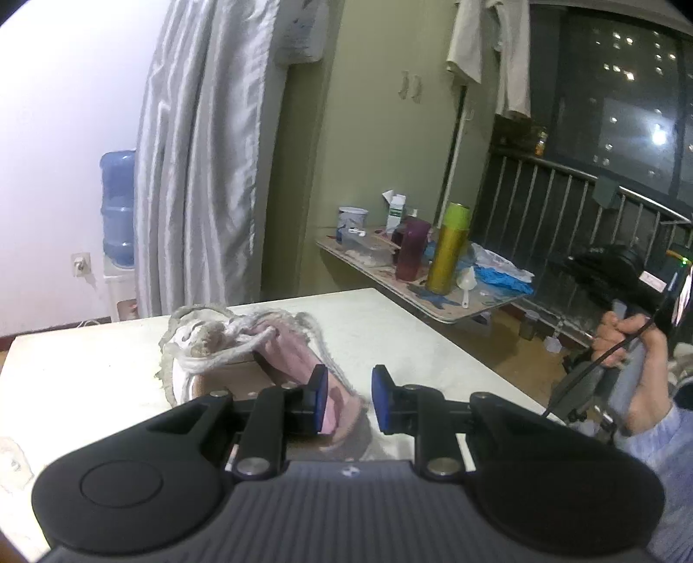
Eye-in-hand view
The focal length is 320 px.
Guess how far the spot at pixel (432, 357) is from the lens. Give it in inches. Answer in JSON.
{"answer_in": 15.6}

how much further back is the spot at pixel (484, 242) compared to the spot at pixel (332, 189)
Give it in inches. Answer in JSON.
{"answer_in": 37.0}

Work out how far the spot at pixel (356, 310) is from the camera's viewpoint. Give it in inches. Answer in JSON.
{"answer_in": 18.7}

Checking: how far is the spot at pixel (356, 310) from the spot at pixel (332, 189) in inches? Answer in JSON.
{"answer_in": 27.6}

